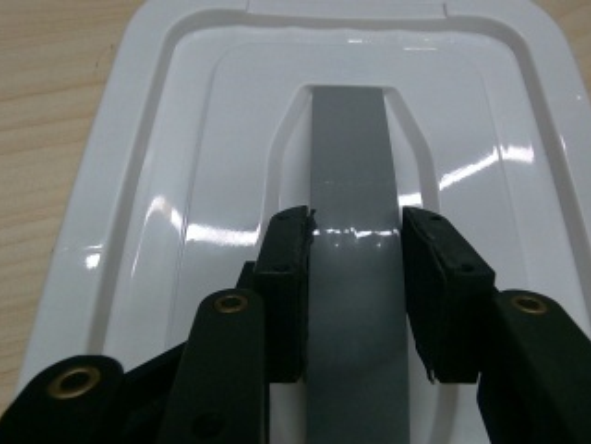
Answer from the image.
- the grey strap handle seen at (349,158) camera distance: 11.5 centimetres.
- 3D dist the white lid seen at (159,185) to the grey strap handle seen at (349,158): 6.4 centimetres.
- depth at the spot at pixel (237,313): 6.9 centimetres.
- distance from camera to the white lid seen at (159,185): 13.5 centimetres.
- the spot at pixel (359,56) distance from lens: 15.1 centimetres.
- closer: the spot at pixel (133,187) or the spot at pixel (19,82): The spot at pixel (133,187).
